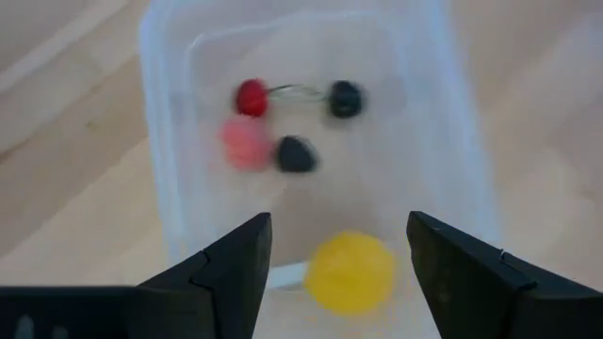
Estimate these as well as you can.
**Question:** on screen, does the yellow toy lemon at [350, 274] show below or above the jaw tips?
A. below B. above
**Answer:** A.

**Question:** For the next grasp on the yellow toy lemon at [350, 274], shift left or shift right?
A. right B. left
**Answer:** A.

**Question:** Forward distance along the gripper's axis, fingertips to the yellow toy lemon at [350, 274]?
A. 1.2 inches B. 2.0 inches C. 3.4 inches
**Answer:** B.

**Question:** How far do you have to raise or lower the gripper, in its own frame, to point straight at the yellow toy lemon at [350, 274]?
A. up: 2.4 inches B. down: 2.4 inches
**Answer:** B.

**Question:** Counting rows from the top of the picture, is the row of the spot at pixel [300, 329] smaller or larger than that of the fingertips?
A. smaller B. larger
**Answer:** B.

